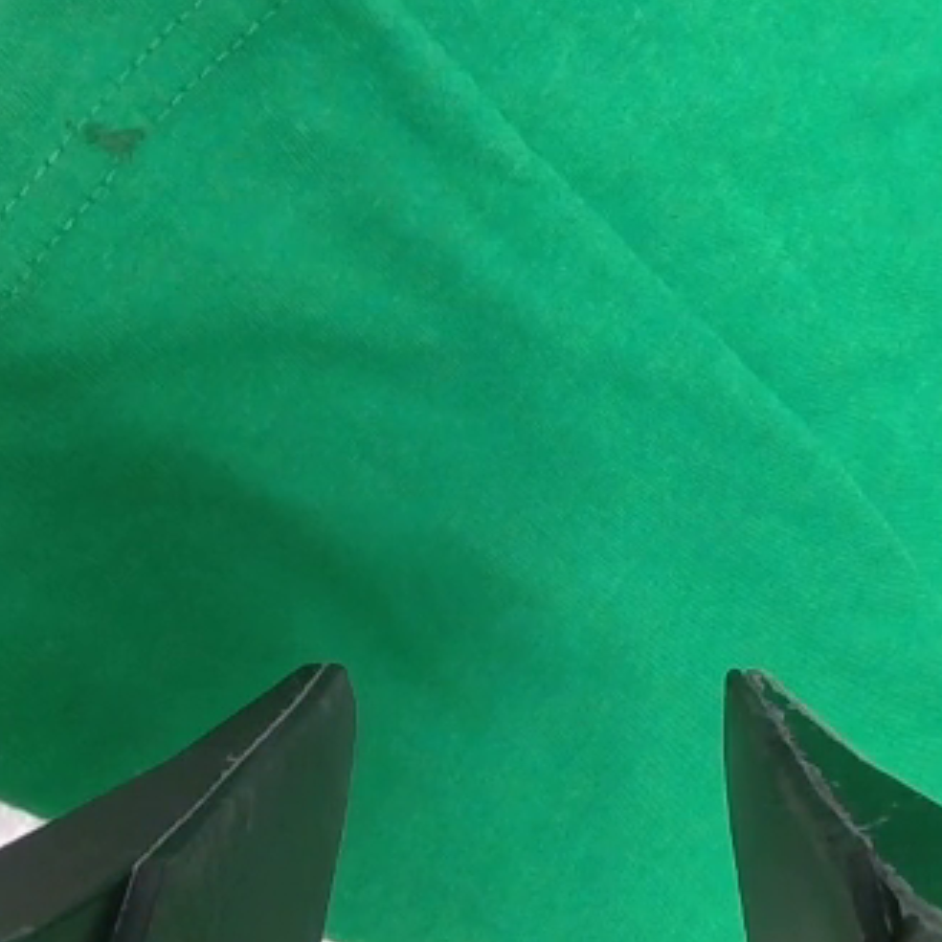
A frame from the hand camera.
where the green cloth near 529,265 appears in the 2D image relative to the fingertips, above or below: above
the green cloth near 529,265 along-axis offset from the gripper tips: 6.0 centimeters
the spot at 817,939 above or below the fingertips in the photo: below
